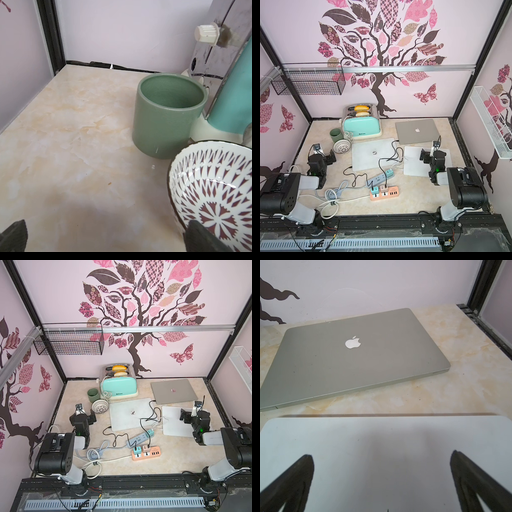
Estimate the straight-line distance from the gripper tips to the bowl at x=237, y=212. (Unit: mm) Just the number.
141
